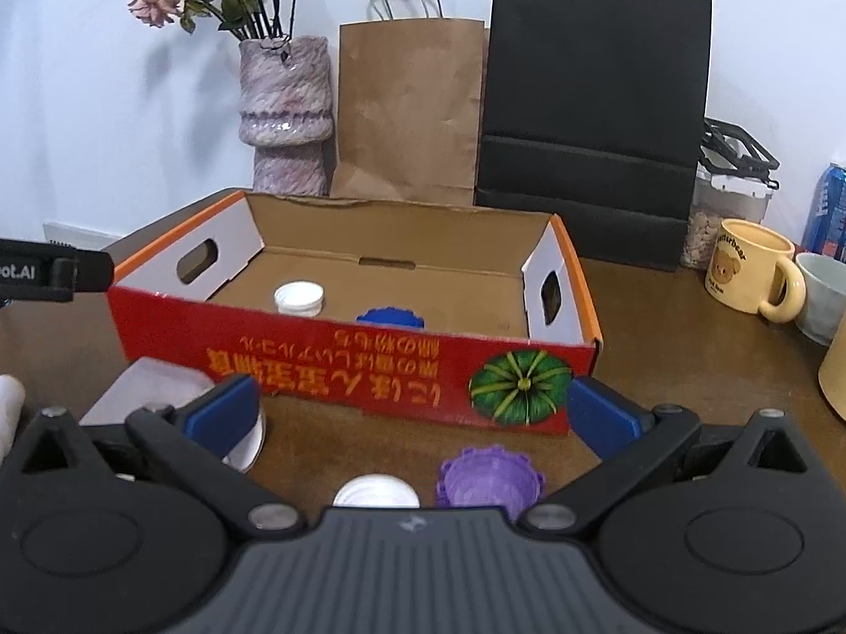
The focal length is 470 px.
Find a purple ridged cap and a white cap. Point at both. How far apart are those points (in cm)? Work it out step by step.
Purple ridged cap: at (489, 480), depth ≈ 21.9 cm
White cap: at (298, 298), depth ≈ 38.9 cm
Difference across the image ≈ 15.9 cm
Depth difference = 38.9 − 21.9 = 17.0 cm
Total distance = √(difference across the image² + depth difference²) = √(15.9² + 17.0²) = 23.3 cm
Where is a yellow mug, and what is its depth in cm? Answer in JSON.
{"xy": [750, 276], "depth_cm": 40.7}
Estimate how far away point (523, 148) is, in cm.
52.0
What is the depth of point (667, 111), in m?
0.450
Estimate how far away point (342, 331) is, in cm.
26.0
